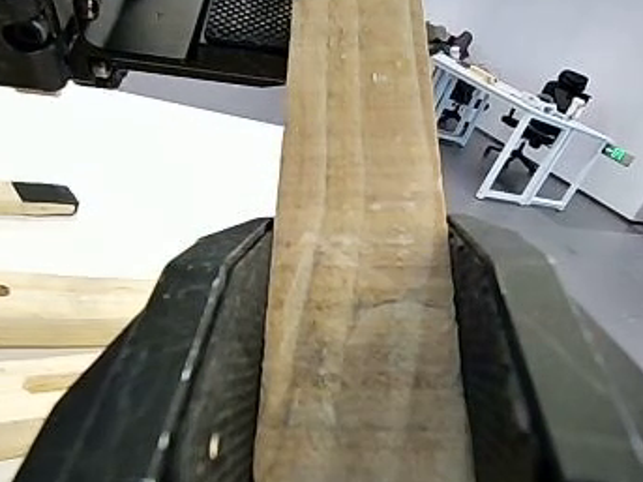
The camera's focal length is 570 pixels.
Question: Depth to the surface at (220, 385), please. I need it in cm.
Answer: 6.7 centimeters.

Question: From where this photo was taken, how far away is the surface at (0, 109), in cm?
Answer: 48.9 centimeters.

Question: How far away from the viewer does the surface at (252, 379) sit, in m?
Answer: 0.082 meters.

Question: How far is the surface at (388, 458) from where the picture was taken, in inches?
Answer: 3.1 inches.

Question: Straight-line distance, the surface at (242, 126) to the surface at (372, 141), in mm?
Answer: 612 millimeters.

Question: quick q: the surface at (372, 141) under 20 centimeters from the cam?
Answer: Yep.

